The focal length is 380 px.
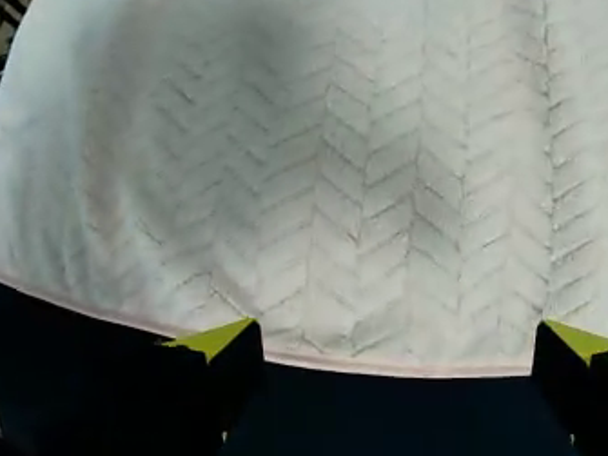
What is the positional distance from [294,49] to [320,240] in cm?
11.3

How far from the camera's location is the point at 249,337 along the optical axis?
0.107 metres

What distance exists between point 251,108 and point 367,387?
0.163 metres

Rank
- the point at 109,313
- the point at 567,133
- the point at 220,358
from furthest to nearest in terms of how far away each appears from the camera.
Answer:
the point at 109,313 → the point at 567,133 → the point at 220,358

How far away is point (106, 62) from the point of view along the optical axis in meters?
0.239

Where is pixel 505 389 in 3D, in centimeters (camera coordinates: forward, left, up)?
(16.9, -10.0, -8.9)

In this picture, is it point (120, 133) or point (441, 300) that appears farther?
point (120, 133)

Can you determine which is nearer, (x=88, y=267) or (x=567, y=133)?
(x=567, y=133)

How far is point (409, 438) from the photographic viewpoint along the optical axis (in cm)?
17.7

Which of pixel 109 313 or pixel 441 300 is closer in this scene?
pixel 441 300

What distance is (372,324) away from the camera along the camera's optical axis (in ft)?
0.599

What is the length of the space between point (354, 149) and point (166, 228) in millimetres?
115

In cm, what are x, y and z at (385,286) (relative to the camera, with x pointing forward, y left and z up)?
(18.3, -3.9, -2.9)

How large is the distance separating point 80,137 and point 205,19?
119 millimetres

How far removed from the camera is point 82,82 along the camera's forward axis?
0.792ft

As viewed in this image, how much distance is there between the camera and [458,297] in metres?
0.175

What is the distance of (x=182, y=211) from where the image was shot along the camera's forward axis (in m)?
0.211

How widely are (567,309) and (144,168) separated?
25.4 cm

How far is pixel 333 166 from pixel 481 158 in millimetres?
79

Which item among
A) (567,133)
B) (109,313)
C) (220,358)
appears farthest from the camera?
(109,313)

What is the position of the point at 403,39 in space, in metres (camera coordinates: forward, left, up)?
(0.199, -0.054, 0.110)

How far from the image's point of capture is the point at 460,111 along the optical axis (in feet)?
0.615

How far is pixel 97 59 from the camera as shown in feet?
0.793
